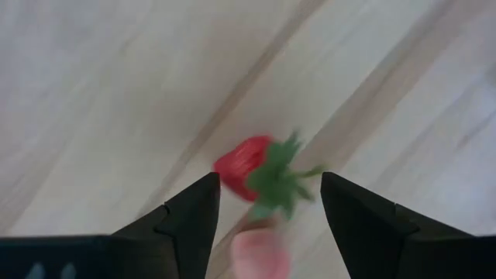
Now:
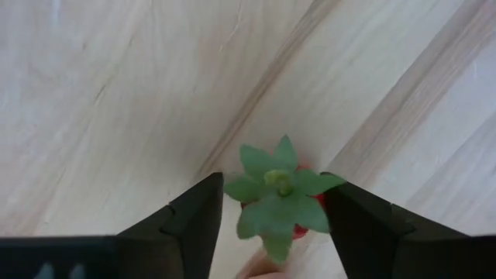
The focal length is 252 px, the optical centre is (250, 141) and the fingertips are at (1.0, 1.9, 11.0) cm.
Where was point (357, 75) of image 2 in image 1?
[340, 61]
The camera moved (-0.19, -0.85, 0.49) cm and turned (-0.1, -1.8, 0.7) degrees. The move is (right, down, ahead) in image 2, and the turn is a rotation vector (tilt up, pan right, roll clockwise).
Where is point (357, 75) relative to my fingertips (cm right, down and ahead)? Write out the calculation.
Match in image 1: (340, 61)
Lens distortion: small
Without the rotation = (340, 61) rotated by (0.1, 1.8, -0.7) degrees = (348, 58)
Shift in y = 58 - 75 = -17 px
Pixels from centre = 58 - 141 = -83 px
Depth = (focal length * move down - pixels from centre * move ahead) / shift = (252 * (-0.85) - (-83) * 0.49) / (-17) = (-214.2 - (-40.67)) / (-17) = -173.53 / (-17) = 10.2 cm
Right of the camera = (x - centre x) * depth / focal length = (357 - 250) * 10.2 / 252 = 4.3 cm
Down from the camera = (y - centre y) * depth / focal length = (75 - 141) * 10.2 / 252 = -2.7 cm
From the fingertips = (right, down, depth) - fingertips = (4.3, -2.7, 10.2) - (1.0, 1.9, 11.0) = (3.3, -4.6, -0.8) cm
Between the fingers? no
